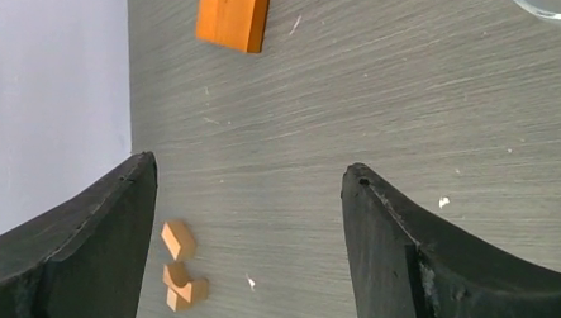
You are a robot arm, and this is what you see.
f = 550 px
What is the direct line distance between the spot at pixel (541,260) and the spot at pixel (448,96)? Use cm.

13.2 centimeters

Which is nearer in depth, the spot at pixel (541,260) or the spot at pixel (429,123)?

the spot at pixel (541,260)

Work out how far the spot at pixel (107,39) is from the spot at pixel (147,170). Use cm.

89.7 centimeters

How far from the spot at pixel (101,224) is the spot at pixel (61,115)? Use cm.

87.7 centimeters

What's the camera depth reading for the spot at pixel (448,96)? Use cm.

42.6 centimeters

